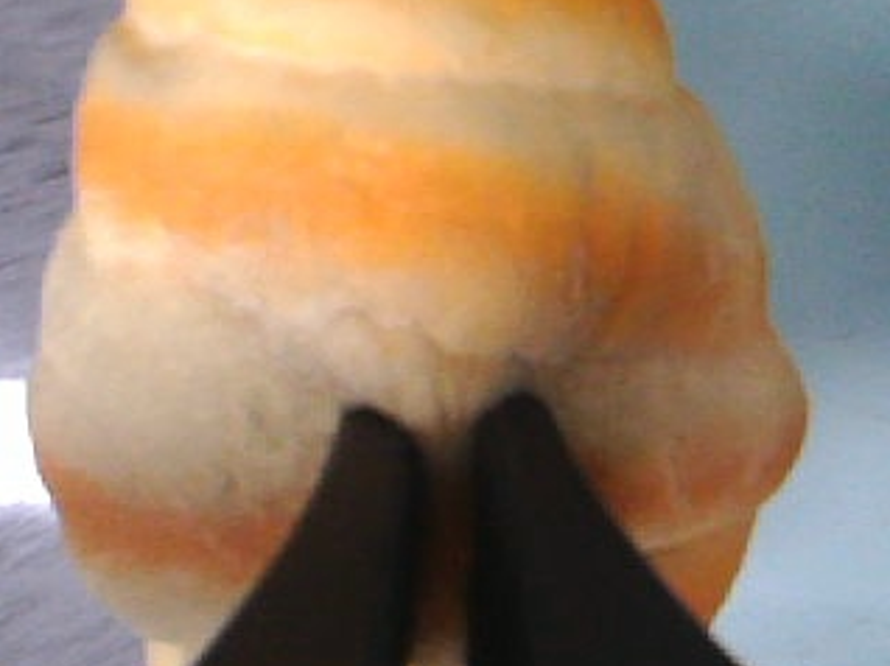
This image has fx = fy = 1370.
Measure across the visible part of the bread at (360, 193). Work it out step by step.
Physical span ≈ 7.1 cm
Endpoints: (39, 347), (671, 46)
Span in the image = √((671 − 39)² + (347 − 46)²) = 700 px
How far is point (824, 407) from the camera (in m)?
0.24
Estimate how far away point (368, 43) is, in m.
0.13
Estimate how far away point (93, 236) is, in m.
0.13
